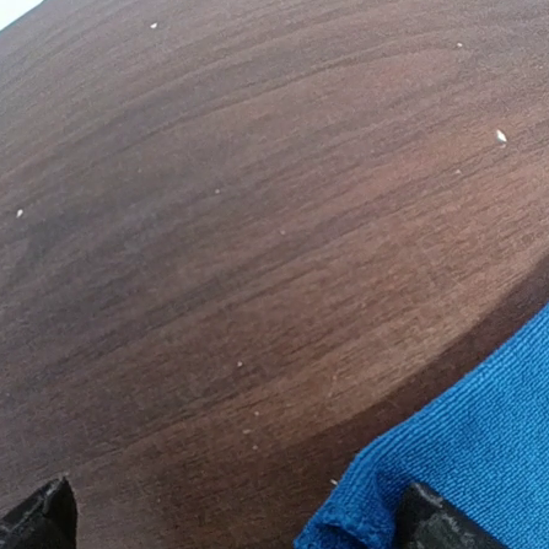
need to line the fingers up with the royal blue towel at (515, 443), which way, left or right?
Right!
